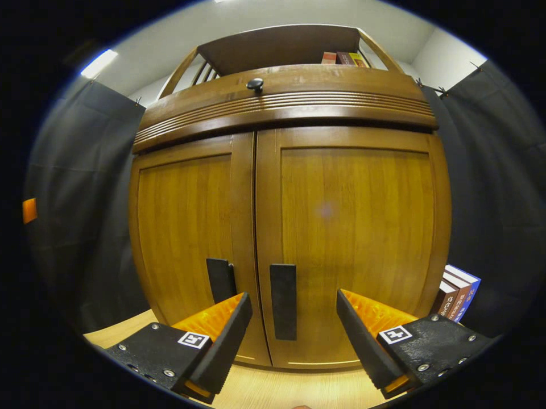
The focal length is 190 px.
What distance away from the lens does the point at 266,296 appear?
0.25 m

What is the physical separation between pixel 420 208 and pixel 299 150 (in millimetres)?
197

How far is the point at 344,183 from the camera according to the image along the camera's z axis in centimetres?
22.3

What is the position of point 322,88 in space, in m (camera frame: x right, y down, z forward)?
(0.071, -0.201, 0.217)

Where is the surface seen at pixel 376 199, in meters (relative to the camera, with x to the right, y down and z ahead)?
(0.135, -0.009, 0.212)

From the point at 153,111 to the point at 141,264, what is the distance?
390 millimetres

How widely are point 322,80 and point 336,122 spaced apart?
96mm

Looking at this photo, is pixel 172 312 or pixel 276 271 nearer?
pixel 276 271

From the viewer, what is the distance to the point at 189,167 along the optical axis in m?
0.28

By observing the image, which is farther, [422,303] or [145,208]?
[145,208]

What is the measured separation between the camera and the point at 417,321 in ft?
0.18

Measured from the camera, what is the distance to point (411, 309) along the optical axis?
187 millimetres

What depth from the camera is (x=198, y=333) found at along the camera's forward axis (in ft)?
0.24

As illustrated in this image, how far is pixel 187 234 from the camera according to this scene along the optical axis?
28.6 centimetres

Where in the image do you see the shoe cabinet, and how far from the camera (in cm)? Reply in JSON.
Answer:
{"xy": [352, 96], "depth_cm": 20.6}

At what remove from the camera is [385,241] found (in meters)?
0.21

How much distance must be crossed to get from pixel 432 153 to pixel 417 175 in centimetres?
5.5
